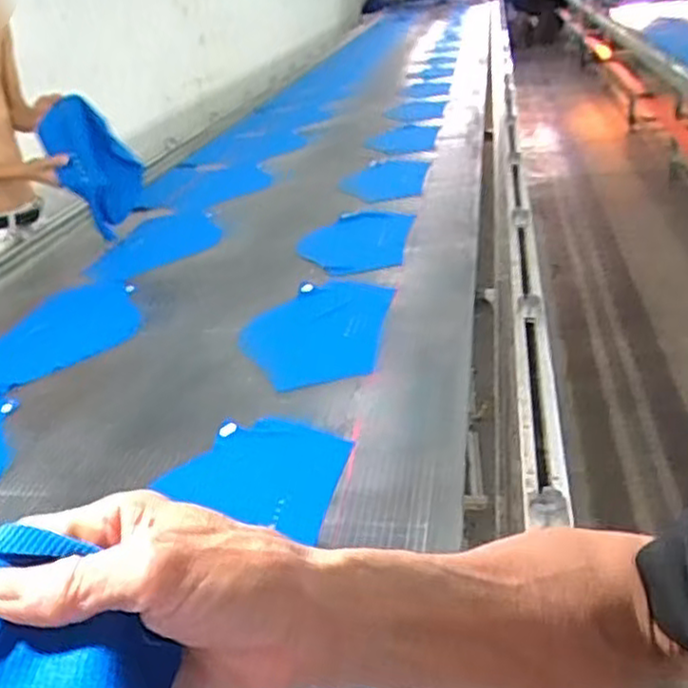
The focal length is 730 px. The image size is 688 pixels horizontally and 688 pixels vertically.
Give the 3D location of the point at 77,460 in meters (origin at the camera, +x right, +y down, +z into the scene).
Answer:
(-0.382, 0.167, 1.040)

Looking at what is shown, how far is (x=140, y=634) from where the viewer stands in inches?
9.98

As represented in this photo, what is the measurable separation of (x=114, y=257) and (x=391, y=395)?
107.7 centimetres

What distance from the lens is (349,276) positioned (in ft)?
4.809

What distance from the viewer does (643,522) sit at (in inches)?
76.55

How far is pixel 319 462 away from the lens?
1.018 meters

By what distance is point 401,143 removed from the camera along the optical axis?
222.8cm

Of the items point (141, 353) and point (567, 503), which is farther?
point (141, 353)

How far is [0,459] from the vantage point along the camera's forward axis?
1178 millimetres

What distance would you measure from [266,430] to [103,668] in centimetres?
78.8

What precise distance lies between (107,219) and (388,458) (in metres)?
1.150

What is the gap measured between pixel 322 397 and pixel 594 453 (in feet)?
4.271

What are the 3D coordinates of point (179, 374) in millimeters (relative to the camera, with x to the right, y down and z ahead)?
(-296, 55, 1303)

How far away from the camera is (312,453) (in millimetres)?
1020

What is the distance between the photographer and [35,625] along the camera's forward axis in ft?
0.824

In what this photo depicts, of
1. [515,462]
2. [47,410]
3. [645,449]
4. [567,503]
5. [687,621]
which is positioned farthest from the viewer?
[645,449]

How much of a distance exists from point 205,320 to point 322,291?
0.231 meters

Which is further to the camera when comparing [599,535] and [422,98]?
[422,98]

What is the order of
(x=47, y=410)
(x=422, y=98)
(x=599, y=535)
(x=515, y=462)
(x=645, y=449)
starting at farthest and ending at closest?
(x=422, y=98) → (x=645, y=449) → (x=47, y=410) → (x=515, y=462) → (x=599, y=535)

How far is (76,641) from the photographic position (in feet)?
0.826

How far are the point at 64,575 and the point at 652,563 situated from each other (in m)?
0.277

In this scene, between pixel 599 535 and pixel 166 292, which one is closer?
pixel 599 535

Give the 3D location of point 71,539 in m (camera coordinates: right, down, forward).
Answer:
(-0.102, 0.073, 0.273)
